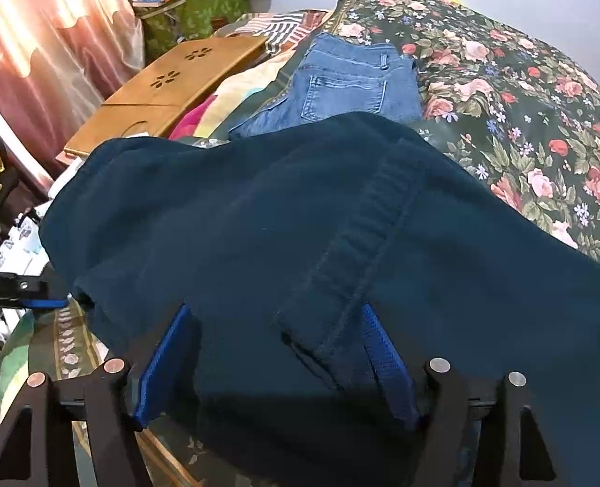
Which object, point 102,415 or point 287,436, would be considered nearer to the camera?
point 102,415

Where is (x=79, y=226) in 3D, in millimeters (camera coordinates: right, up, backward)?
(-215, 16, -225)

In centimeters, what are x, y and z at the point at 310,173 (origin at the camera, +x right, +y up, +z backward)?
(0.7, 4.8, -19.4)

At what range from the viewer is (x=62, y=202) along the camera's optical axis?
0.771 feet

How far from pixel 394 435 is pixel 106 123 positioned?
716 millimetres

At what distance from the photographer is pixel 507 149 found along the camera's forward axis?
231mm

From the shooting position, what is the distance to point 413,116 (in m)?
0.26

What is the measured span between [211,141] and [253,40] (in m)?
0.49

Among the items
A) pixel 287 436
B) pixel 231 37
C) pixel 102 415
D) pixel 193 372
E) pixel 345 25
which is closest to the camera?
pixel 102 415

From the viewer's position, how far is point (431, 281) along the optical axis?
0.454 ft

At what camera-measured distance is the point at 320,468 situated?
0.289 feet

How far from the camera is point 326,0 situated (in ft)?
3.64

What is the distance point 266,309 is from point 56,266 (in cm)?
23.8

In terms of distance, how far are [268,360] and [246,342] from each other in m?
0.01

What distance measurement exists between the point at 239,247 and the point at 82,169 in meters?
0.25

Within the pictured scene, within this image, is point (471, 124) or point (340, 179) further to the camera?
point (471, 124)

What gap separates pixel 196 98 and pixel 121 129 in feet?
0.55

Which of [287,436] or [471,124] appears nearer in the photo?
[287,436]

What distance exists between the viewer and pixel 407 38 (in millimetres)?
436

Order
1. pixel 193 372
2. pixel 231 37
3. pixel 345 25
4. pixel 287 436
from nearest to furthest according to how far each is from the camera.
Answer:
pixel 287 436 → pixel 193 372 → pixel 345 25 → pixel 231 37

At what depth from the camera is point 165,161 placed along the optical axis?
0.823ft

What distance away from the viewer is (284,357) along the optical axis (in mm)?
122

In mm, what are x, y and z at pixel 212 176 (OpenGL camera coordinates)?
(-74, 57, -232)
